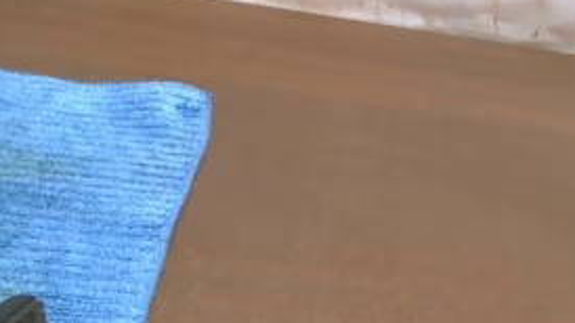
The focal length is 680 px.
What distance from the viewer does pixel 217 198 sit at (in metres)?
0.388

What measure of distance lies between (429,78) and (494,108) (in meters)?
0.057

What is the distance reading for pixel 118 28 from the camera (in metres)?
0.532

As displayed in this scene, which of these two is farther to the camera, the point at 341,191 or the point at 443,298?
the point at 341,191

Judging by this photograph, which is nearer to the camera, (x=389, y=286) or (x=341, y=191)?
(x=389, y=286)

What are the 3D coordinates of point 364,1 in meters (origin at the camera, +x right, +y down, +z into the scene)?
(0.070, -0.147, 0.609)

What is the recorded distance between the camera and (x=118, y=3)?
1.862ft

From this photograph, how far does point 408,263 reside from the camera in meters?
0.367

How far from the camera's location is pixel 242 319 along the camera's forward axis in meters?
0.323

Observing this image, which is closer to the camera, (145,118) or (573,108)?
(145,118)

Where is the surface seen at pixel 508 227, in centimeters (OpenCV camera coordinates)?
(13.1, 3.9, 40.2)

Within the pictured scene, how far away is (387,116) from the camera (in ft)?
1.583

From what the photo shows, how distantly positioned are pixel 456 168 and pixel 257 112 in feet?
0.452

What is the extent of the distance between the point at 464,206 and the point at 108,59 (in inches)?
10.55

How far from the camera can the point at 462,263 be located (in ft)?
1.224

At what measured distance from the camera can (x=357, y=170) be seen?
0.426 meters

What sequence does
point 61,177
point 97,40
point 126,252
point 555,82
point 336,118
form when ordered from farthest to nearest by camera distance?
point 555,82 → point 97,40 → point 336,118 → point 61,177 → point 126,252

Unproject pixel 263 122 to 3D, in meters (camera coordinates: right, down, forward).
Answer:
(-0.015, -0.026, 0.456)

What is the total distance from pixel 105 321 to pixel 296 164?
0.158 m

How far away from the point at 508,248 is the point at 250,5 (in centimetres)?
32.7

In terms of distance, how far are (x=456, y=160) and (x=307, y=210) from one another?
0.122 metres

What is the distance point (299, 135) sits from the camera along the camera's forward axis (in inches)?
17.70

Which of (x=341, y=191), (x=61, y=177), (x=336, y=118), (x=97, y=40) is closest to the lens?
(x=61, y=177)
